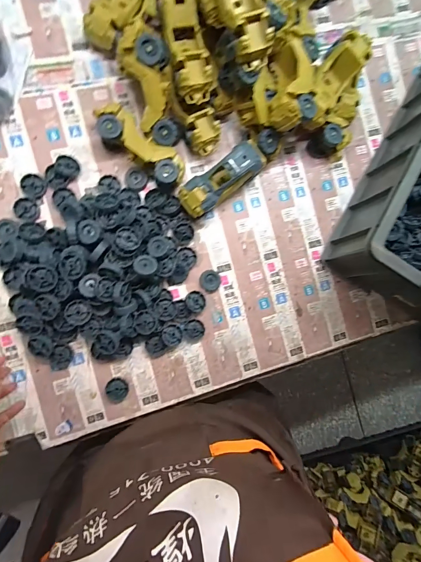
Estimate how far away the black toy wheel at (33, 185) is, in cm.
51.8
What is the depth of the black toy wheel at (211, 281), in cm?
56.9
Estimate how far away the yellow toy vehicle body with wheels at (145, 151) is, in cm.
53.2
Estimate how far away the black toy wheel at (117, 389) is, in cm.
53.6
